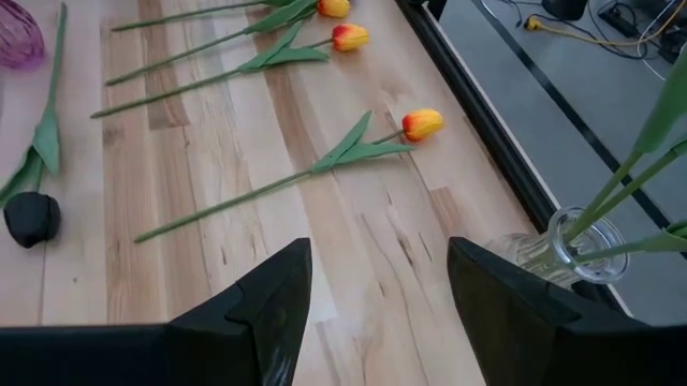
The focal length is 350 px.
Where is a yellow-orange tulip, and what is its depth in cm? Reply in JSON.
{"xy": [423, 122], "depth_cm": 37.7}
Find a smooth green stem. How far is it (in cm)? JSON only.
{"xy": [146, 23], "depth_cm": 43.1}
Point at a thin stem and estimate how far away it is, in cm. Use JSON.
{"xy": [220, 41], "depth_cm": 43.2}
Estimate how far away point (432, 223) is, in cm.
35.1
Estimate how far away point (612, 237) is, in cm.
20.7
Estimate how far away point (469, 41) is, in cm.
193.6
